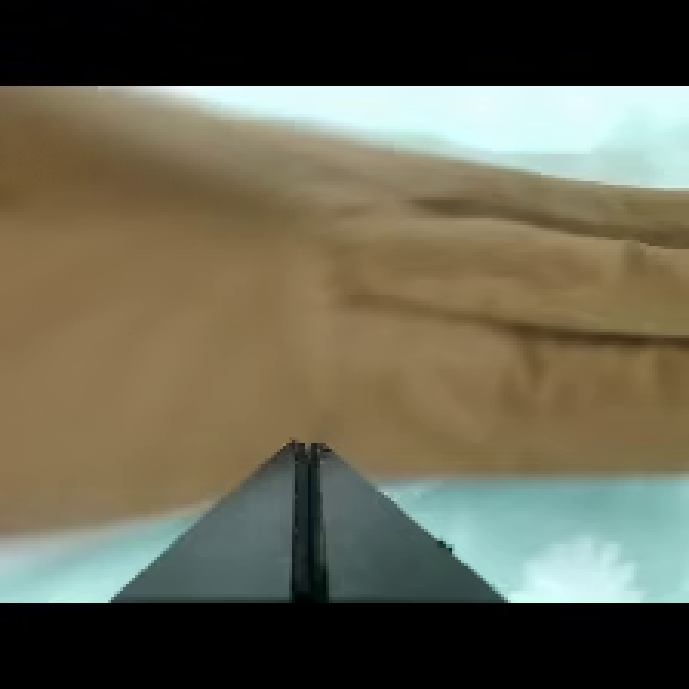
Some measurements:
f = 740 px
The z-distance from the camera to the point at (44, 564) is 26.0 cm.
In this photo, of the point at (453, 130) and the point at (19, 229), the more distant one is the point at (453, 130).
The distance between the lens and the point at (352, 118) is 33.5 cm.
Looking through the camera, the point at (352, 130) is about 33.6 cm away.
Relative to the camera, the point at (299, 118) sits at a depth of 32.2 cm.
